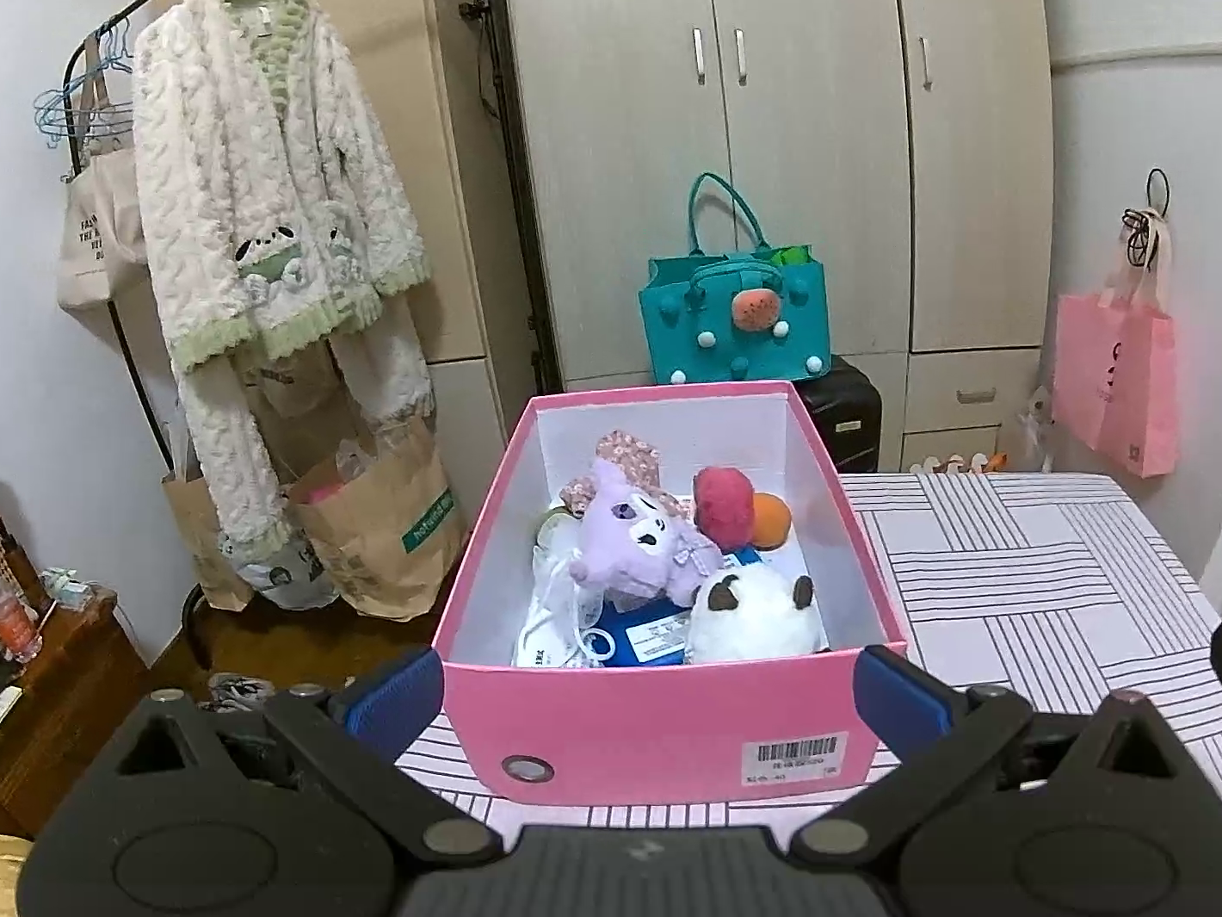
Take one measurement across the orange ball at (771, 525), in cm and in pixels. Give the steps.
Actual size ≈ 4.1 cm
Edge pixels: (771, 550), (773, 495)
Size in the image = √((773 - 771)² + (550 - 495)²) = 55 px
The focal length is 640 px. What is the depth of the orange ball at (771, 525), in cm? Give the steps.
Distance = focal length × actual size / size in the image = 640 × 4.1 / 55 = 47.7 cm
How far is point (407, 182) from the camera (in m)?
1.080
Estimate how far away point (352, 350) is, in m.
1.125
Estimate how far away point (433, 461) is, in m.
1.234
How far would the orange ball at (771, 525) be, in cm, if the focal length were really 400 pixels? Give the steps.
Distance = focal length × actual size / size in the image = 400 × 4.1 / 55 = 29.8 cm
